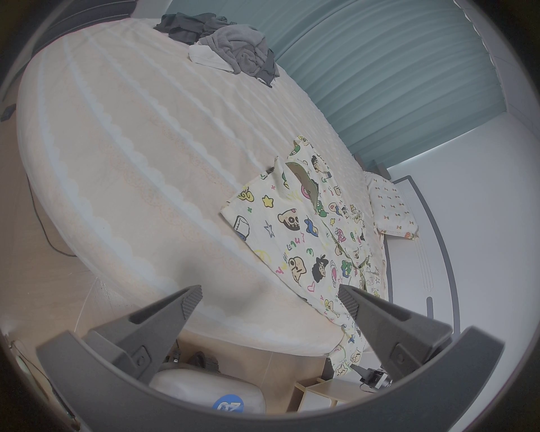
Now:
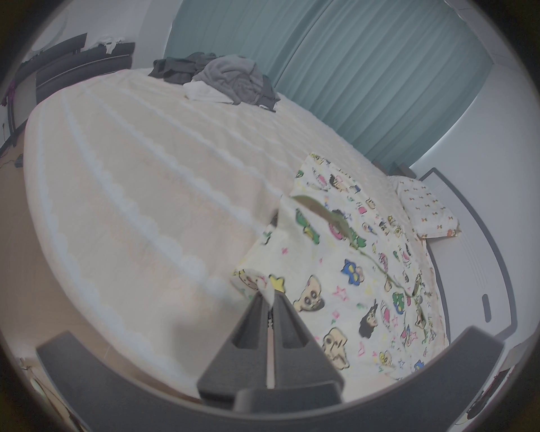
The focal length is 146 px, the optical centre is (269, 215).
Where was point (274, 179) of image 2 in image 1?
[259, 153]
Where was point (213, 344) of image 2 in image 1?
[201, 269]
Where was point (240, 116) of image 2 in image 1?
[237, 87]
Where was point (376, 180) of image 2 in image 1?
[350, 172]
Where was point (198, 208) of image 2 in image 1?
[196, 167]
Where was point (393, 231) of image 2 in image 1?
[353, 217]
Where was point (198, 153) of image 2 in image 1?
[198, 120]
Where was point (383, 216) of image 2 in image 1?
[346, 203]
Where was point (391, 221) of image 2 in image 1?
[352, 209]
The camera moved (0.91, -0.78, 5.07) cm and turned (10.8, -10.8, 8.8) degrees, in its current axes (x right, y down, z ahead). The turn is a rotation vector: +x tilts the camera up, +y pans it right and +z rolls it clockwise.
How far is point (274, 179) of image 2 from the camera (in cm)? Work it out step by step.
In image 1: (259, 153)
Lens distortion: small
Corrected for the turn = (259, 153) rotated by (-10.8, 10.8, -8.8) degrees = (280, 183)
Parallax in x = 280 − 274 = 6 px, too small to triangulate
Depth by eye ≈ 23.7 cm
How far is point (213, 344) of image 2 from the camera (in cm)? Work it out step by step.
In image 1: (201, 269)
Lens distortion: too large to triangulate
Depth by eye ≈ 8.5 cm
